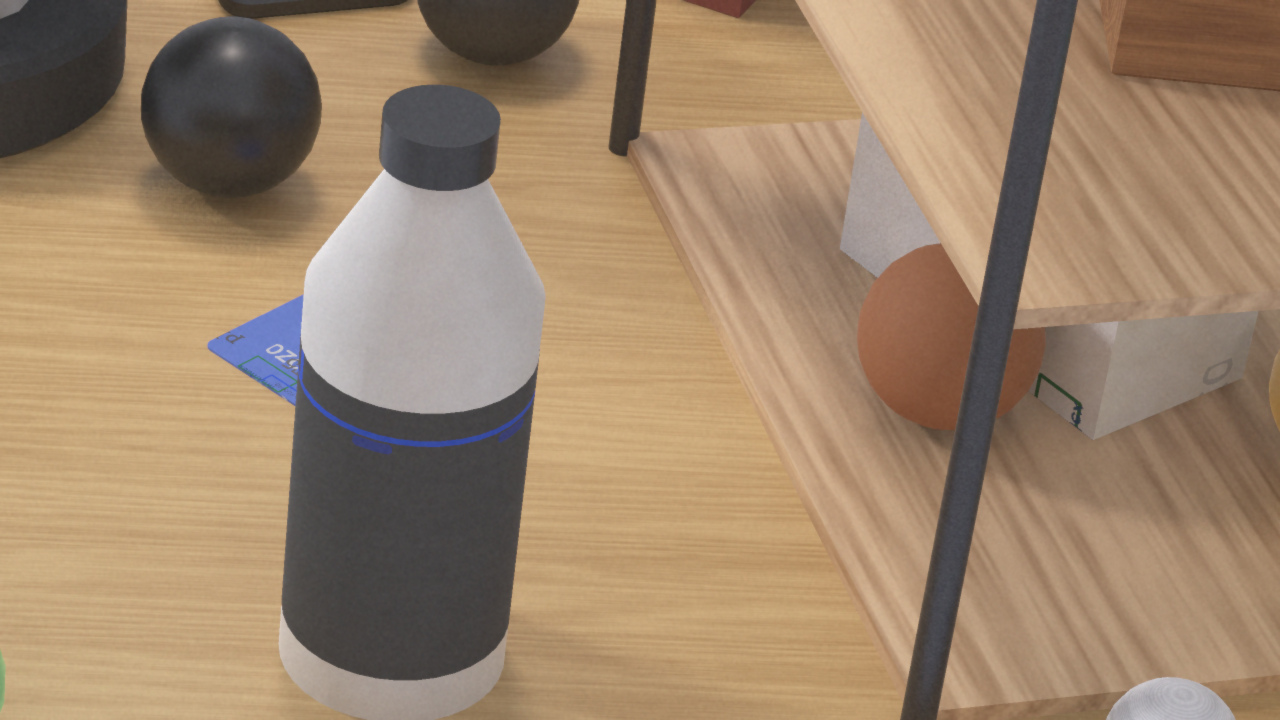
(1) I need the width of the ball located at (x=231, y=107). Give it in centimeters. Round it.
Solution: 6cm.
